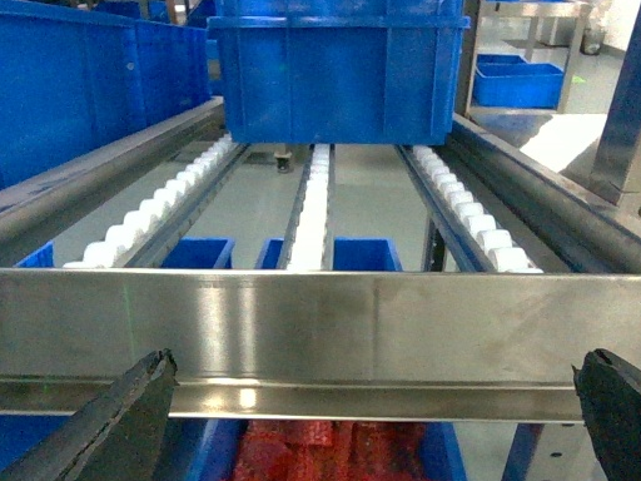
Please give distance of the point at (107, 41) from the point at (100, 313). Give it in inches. Around 19.8 in.
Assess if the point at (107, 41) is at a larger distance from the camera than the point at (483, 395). Yes.
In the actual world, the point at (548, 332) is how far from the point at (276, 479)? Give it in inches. Around 21.9 in.
